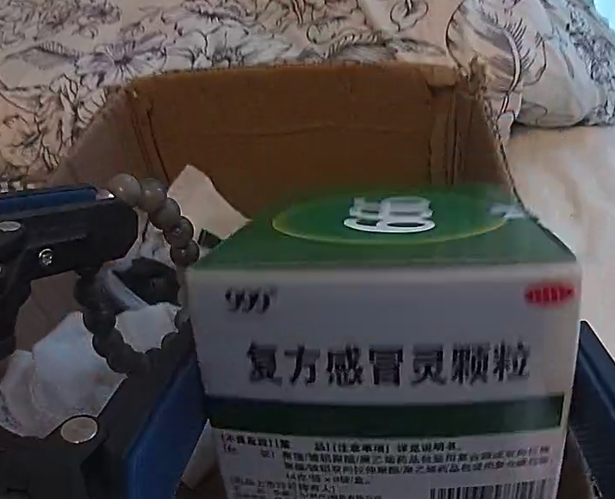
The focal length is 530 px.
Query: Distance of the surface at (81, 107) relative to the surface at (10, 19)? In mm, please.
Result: 296
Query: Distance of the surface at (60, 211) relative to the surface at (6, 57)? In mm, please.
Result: 521
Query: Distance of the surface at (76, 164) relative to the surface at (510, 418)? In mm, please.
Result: 255
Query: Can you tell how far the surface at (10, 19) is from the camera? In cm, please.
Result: 59.6
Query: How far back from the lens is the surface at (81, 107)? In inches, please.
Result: 18.0
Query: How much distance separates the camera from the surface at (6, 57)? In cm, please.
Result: 52.1
